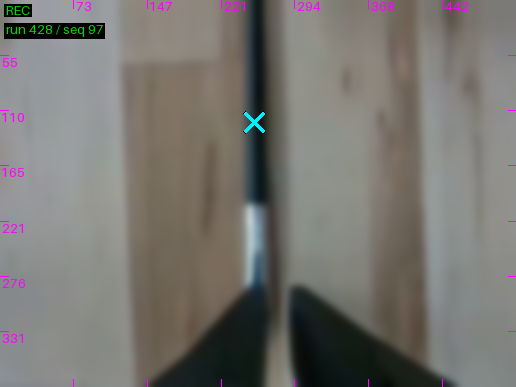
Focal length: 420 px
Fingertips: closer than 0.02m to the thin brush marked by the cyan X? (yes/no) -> no
